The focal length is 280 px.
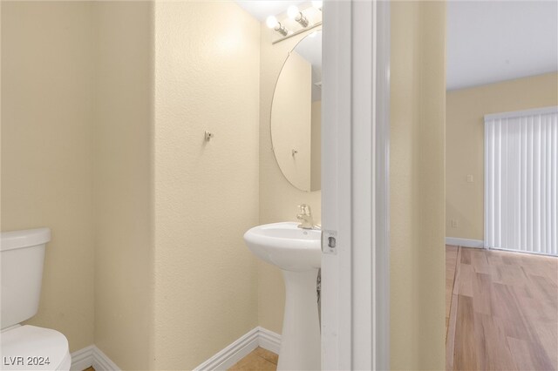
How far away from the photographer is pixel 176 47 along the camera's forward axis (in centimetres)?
136

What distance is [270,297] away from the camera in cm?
179

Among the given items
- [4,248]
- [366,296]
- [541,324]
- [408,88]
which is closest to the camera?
[366,296]

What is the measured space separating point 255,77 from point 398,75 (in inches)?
51.0

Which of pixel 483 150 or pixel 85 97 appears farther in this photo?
pixel 483 150

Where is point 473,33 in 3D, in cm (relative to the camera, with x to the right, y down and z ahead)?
(181, -142, 261)

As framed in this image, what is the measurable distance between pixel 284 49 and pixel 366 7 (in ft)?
4.27

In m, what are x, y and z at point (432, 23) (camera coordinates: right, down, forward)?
(0.50, -0.54, 0.92)

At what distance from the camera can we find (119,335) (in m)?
1.44

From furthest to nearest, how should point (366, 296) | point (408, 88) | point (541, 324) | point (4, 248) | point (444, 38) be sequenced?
point (541, 324)
point (4, 248)
point (444, 38)
point (408, 88)
point (366, 296)

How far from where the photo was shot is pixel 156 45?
127 cm

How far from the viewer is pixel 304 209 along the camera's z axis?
1591 mm

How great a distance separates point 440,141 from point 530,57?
3490 mm

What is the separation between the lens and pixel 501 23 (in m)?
2.43

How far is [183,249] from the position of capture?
1.40 m

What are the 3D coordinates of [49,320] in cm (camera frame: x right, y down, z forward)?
(-121, 72, 148)

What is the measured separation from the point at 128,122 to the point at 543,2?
3.07 meters

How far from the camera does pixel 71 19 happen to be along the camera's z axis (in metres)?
1.57

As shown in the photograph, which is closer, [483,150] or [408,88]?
[408,88]

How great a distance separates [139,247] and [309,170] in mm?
993

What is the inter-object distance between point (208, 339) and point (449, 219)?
433cm

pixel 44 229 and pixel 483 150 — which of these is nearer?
pixel 44 229

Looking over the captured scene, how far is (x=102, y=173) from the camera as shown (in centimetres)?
159
